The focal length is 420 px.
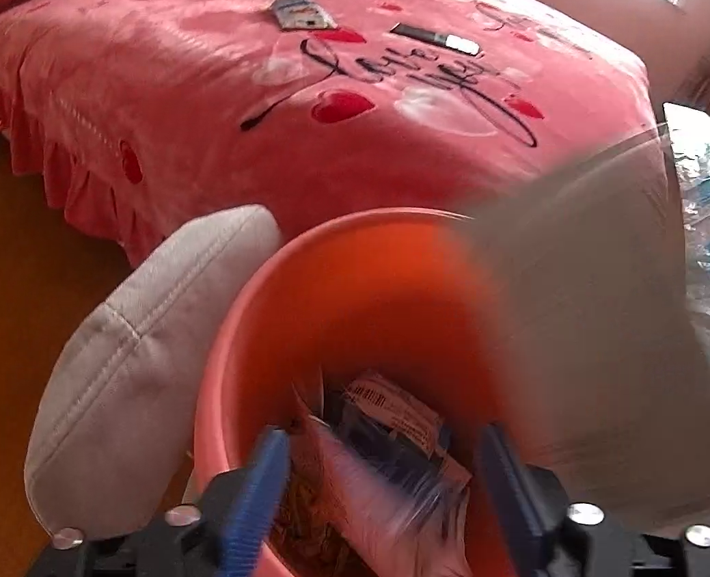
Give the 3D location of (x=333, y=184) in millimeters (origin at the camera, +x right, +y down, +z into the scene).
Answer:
(-17, -83, 329)

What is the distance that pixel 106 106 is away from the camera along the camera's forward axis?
0.432 meters

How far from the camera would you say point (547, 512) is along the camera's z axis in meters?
0.069

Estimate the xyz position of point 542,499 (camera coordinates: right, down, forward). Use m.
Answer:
(0.039, 0.044, 0.073)

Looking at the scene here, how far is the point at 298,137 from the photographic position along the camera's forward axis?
337 mm

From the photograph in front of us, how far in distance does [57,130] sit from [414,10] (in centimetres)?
66.9

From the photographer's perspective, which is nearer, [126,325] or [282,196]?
[126,325]

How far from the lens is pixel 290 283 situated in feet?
0.634

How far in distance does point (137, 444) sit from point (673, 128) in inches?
23.78

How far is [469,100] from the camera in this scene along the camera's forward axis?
0.404 meters

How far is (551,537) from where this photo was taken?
0.062m

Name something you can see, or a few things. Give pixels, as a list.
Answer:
- blurred grey packet (588,318)

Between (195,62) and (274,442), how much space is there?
0.451 m

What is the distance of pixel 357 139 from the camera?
12.67 inches

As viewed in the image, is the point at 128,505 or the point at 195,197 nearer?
the point at 128,505

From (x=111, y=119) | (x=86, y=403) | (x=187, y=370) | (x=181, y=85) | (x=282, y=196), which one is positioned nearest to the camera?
(x=86, y=403)

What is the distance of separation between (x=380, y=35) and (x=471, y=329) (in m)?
0.476

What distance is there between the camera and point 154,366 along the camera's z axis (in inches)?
8.00
